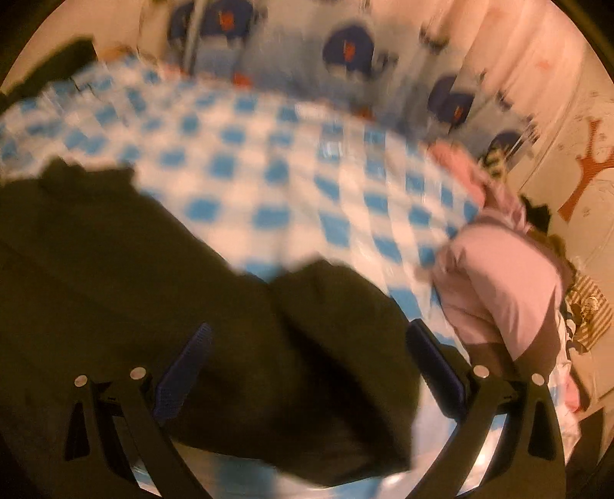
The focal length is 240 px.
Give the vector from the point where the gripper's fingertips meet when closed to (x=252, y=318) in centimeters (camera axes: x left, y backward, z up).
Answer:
(5.1, -7.0, -1.5)

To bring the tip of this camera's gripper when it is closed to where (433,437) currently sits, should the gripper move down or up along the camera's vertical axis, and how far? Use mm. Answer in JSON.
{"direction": "down", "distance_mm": 176}

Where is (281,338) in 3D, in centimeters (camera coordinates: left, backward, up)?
(2.4, -19.4, -6.7)

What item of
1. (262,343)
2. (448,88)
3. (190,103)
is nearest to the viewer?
(262,343)

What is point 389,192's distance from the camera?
0.50 meters

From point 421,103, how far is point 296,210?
2.331 ft

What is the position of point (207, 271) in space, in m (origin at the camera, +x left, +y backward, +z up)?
(0.107, -0.233, -0.013)

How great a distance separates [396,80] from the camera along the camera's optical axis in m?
0.64

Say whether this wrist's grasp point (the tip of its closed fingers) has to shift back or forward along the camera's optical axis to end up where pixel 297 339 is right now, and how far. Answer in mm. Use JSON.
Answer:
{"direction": "forward", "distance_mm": 64}

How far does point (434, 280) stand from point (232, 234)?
1.110 ft

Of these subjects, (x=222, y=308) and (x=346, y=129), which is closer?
(x=222, y=308)

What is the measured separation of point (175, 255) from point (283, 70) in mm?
773

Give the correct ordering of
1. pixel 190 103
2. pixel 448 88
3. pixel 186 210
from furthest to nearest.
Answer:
pixel 448 88 > pixel 190 103 > pixel 186 210

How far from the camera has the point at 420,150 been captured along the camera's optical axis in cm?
57.3

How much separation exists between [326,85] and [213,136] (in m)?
0.52

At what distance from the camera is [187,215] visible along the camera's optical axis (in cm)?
33.0

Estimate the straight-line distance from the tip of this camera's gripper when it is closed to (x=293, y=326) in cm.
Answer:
7.3

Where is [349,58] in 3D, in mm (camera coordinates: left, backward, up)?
(-141, -601, 705)

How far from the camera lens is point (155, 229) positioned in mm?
249

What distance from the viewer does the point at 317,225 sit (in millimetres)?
369

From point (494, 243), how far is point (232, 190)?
484 millimetres

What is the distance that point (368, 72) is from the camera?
642mm

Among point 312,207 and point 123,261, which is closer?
point 123,261

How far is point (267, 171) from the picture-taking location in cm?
43.0

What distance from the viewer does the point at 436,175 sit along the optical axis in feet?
1.82

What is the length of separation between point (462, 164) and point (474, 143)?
1.144 feet
